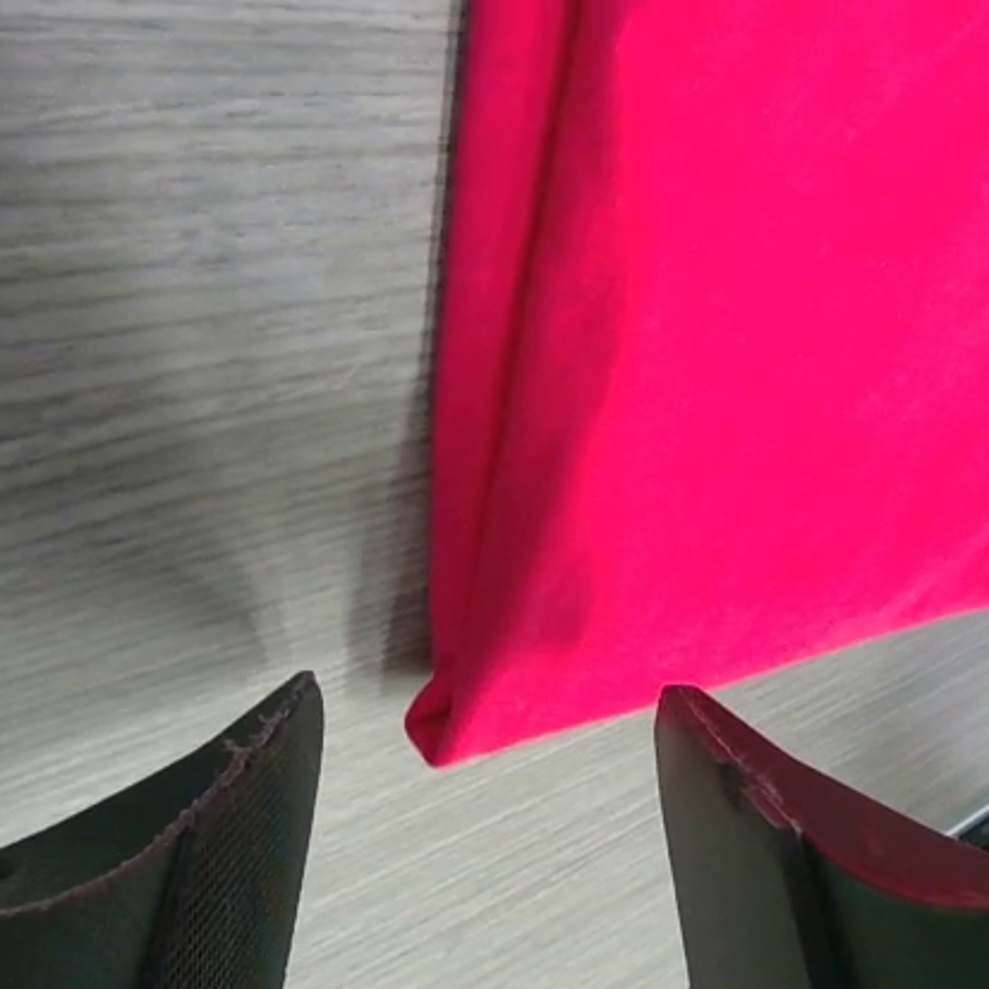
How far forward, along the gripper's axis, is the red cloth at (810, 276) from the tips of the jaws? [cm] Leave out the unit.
6.9
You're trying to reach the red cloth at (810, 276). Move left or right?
right
